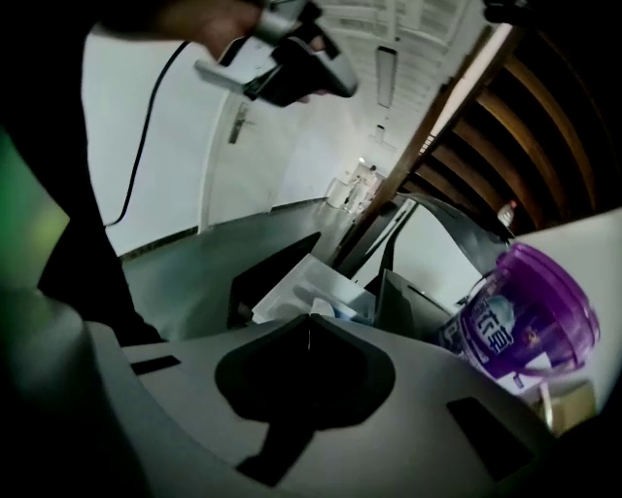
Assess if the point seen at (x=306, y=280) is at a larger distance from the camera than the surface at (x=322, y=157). nope
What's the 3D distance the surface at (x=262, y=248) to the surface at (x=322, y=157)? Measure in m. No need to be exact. 2.1
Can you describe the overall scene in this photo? A fisheye view shows an indoor space with pale walls, a door, a grey-green floor and a white ceiling. A purple bucket sits on the right near some white and dark items, and dark wooden beams or slats rise above it. At the top, a person's hand holds a black and silver device.
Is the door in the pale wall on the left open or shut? The door looks shut.
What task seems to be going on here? The exact task is unclear, but a person is holding up a handheld device while the camera faces a group of containers and other items.
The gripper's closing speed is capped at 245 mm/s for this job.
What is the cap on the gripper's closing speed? The closing speed is capped at 245 mm/s.
